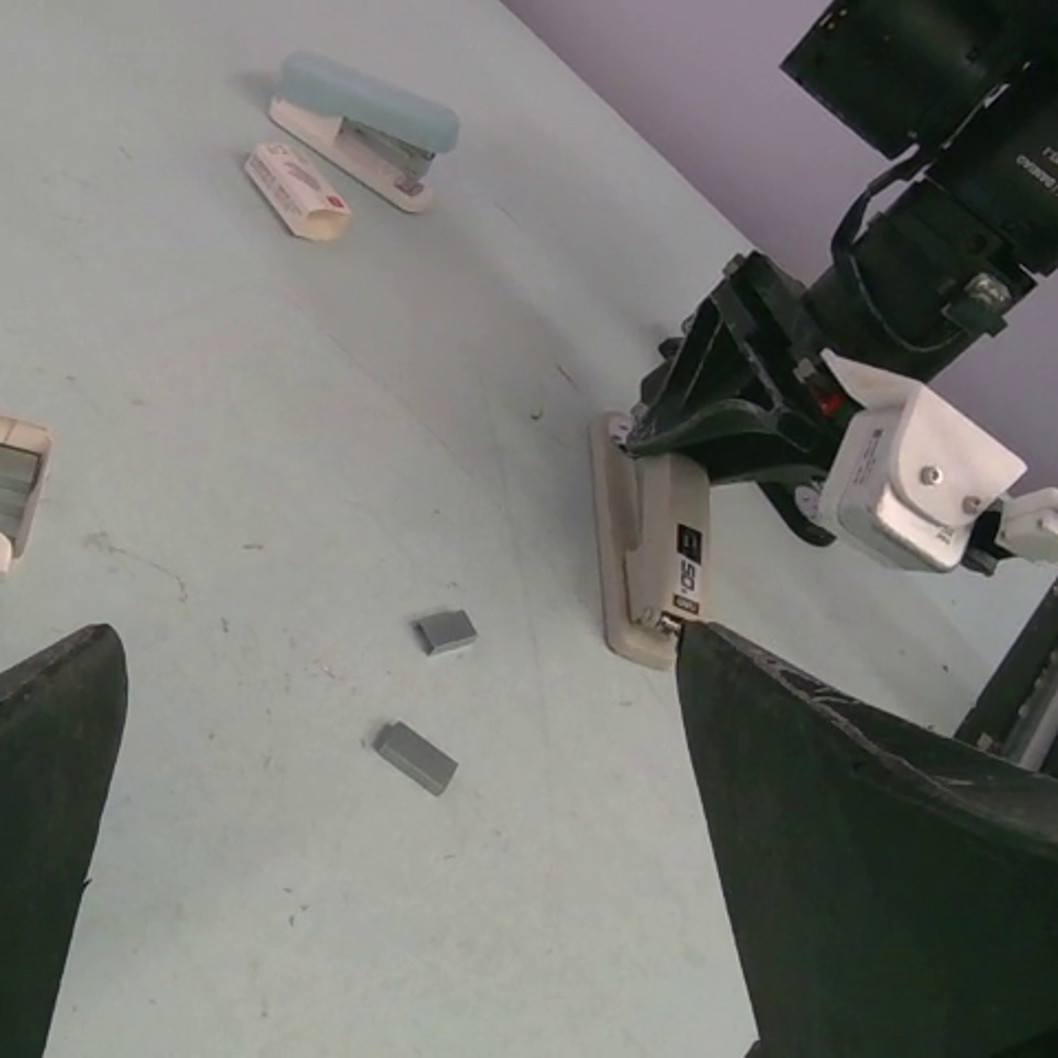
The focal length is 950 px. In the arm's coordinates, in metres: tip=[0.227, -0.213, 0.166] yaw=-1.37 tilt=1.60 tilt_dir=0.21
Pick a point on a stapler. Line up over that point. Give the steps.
Stapler: pixel (375, 131)
Where the gripper would land: (164, 946)
Error right in the image ≈ 0.038 m
Error up in the image ≈ 0.424 m
Image right, in the arm's axes = (cos(yaw), sin(yaw)) = (cos(-1.37), sin(-1.37)) = (0.199, -0.980)
Image up, in the arm's axes = (-sin(yaw), cos(yaw)) = (0.980, 0.199)
Move = error right × image right + error up × image up = 0.038 × (0.199, -0.980) + 0.424 × (0.980, 0.199) = (0.423, 0.047) m
New position = tip + move = (0.227, -0.213) + (0.423, 0.047) = (0.650, -0.166) m
Distance to move = √(0.423² + 0.047²) = 0.426 m
Already lined up (within 0.02 m)? 0.426 ≥ 0.02, so no
